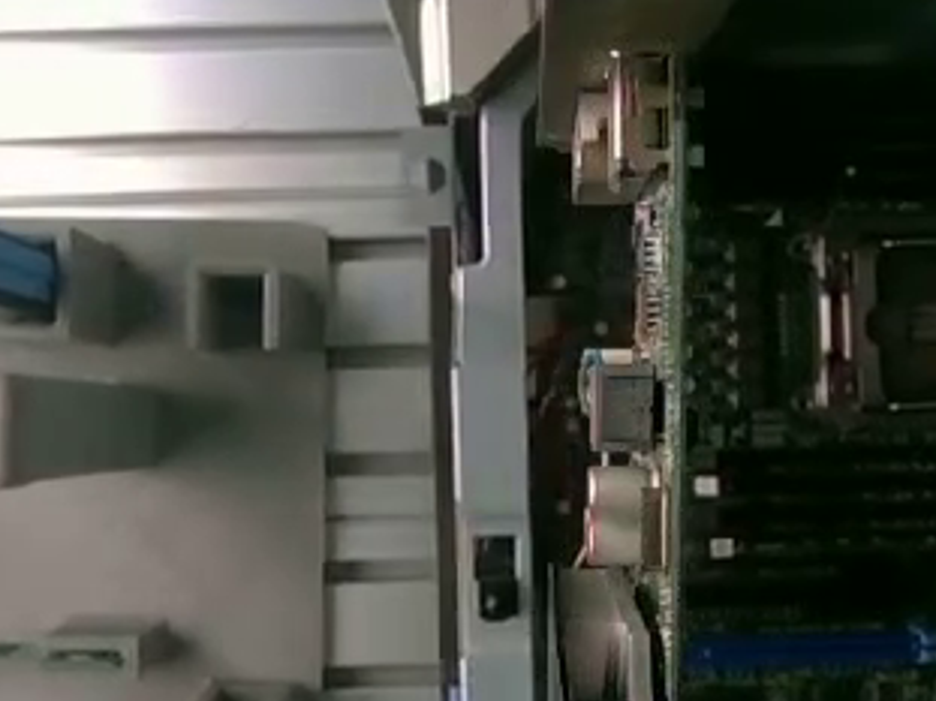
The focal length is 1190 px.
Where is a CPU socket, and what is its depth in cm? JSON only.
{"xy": [931, 299], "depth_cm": 42.6}
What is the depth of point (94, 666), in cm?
41.3
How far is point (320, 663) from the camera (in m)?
0.438
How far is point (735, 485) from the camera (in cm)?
42.2
